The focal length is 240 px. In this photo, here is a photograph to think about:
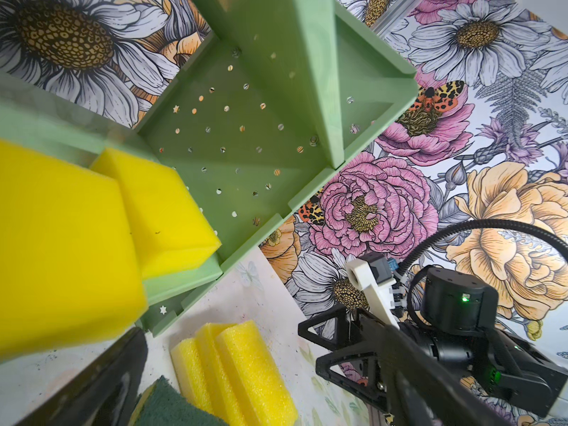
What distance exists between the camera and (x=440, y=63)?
722 mm

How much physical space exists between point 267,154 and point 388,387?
194mm

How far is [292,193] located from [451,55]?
788 millimetres

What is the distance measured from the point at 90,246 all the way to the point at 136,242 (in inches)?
1.34

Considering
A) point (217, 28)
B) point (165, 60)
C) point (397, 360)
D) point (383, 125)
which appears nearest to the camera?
point (397, 360)

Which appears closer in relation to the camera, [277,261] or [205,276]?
[205,276]

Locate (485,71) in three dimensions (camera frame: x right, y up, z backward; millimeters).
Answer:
(545, 363, -692)

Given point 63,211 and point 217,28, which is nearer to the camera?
point 63,211

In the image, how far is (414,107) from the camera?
733 mm

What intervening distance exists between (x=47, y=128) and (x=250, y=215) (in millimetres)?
173

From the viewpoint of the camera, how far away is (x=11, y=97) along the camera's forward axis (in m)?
0.150

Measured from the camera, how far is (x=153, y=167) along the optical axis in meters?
0.187

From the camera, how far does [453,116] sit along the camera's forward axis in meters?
0.705

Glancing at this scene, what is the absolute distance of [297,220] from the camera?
808mm

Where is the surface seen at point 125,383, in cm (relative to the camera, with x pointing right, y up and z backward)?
(-5.5, -5.5, -8.0)

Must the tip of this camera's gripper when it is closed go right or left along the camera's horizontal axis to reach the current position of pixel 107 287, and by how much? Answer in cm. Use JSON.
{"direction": "left", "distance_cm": 6.9}

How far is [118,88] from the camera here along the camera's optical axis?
0.378 metres

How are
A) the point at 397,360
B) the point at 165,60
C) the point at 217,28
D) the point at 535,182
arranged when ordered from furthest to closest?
1. the point at 535,182
2. the point at 165,60
3. the point at 217,28
4. the point at 397,360

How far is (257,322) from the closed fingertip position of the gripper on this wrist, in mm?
415

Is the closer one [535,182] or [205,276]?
[205,276]

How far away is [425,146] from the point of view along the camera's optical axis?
0.719m

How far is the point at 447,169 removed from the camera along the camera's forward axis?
70.2 centimetres

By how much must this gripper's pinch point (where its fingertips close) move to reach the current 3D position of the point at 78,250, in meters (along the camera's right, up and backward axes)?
(-0.081, 0.032, -0.003)

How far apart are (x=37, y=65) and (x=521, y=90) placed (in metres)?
1.025

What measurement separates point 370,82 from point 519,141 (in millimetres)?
695

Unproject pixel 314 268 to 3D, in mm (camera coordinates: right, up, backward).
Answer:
(93, -164, -782)

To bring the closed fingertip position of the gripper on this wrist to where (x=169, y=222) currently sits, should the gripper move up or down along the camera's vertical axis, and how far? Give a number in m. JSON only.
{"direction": "up", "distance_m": 0.042}
